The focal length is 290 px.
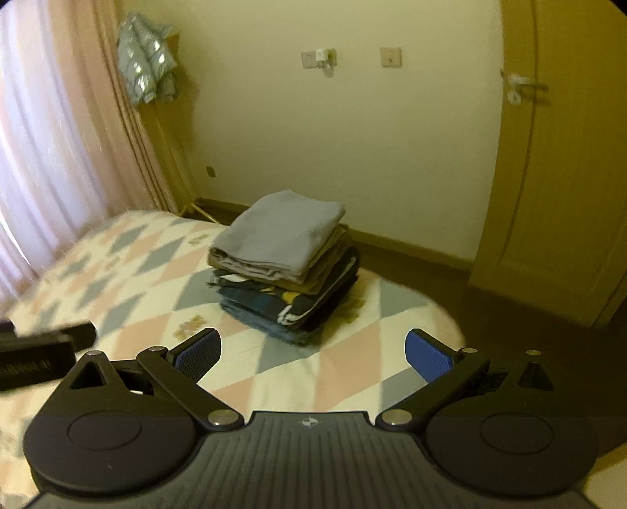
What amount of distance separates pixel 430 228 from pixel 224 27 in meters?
1.596

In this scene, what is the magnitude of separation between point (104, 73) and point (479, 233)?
2.337 metres

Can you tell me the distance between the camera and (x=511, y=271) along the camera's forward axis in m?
1.117

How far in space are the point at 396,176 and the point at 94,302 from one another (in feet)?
4.473

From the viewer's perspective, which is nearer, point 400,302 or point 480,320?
point 400,302

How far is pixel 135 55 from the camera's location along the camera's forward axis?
1.123 m

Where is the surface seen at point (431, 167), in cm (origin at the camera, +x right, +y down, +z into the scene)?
(54.5, -45.3, 118.2)

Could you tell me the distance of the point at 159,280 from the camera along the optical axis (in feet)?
2.475

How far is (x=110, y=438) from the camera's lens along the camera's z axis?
0.042 metres

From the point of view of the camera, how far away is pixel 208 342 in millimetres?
118

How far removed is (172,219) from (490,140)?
4.362ft

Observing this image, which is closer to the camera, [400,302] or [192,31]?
[400,302]

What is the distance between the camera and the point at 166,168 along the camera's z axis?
6.265 feet

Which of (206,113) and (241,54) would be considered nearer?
(241,54)

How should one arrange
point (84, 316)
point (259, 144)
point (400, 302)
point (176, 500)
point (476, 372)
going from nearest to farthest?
point (176, 500), point (476, 372), point (400, 302), point (84, 316), point (259, 144)

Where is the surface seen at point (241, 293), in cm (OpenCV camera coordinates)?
(-13.4, 4.9, 56.1)

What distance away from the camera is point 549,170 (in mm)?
769

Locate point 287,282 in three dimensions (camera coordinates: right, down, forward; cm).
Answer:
(-3.7, 2.3, 48.7)

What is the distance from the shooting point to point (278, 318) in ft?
1.644

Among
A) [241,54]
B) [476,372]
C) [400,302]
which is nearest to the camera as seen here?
[476,372]

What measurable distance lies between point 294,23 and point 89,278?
141.2 cm

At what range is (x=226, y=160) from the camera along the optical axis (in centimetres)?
189.6

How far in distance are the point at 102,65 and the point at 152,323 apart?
1.740 meters
